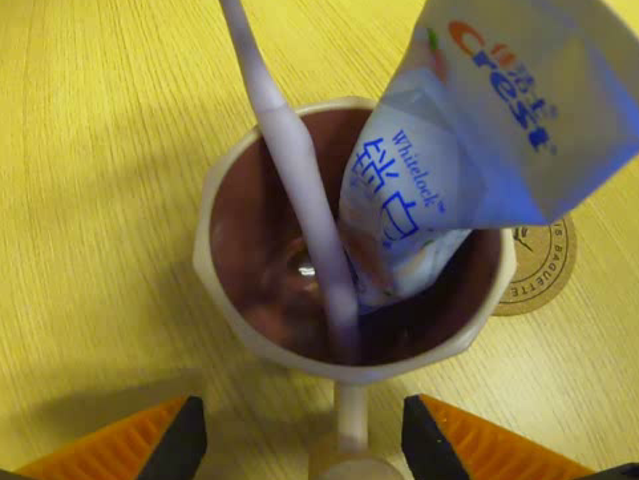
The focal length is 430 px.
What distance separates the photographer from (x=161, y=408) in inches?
5.12

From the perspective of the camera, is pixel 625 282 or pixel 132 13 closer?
pixel 625 282

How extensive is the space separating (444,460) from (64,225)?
213 millimetres

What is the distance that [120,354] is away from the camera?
18.0cm

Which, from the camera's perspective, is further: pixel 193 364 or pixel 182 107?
pixel 182 107

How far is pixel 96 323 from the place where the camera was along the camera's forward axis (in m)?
0.184

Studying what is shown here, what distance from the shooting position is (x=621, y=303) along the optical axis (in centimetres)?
19.3

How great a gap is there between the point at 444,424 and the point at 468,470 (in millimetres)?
29

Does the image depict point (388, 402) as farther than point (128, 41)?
No

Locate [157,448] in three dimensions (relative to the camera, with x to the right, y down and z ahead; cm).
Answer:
(-4.6, 7.0, 10.4)

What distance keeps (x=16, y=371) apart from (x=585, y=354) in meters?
0.295

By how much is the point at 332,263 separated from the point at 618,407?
19.5 centimetres

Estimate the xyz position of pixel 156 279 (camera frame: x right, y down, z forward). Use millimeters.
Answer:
(-78, 22, 193)

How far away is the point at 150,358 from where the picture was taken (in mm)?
180

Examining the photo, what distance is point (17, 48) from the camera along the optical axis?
24.6 cm

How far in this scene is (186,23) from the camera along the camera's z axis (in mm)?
255

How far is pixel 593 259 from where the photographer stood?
0.202 metres

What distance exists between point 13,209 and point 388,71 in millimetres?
246

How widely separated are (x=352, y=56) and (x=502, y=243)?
0.201m

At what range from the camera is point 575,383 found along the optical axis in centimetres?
17.9

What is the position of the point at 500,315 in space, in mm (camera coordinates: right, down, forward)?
(88, 42, 191)
